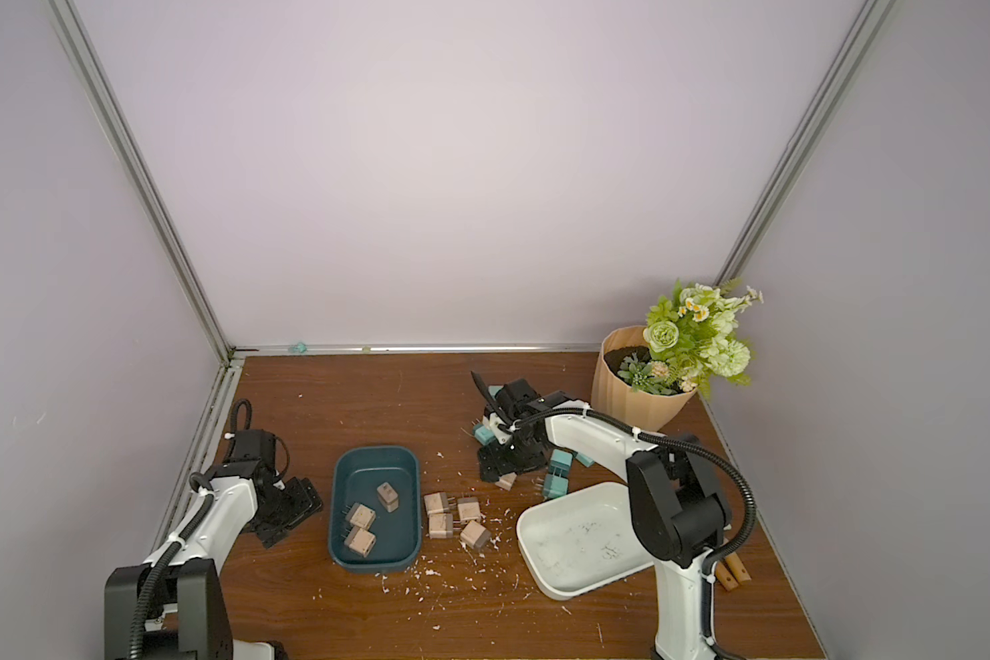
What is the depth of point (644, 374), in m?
0.921
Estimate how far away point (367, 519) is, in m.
0.912
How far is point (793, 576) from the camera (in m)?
0.913
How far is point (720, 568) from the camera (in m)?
0.861
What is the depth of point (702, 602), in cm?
58.7
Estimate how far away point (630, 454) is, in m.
0.574
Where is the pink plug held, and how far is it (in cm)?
(360, 514), 91.6 cm
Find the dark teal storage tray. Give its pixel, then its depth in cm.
(359, 472), 99.5 cm
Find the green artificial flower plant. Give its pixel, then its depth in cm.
(689, 336), 87.1 cm
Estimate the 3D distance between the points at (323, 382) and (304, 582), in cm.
47.9
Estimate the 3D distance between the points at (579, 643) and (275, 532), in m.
0.534
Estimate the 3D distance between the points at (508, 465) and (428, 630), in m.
0.312
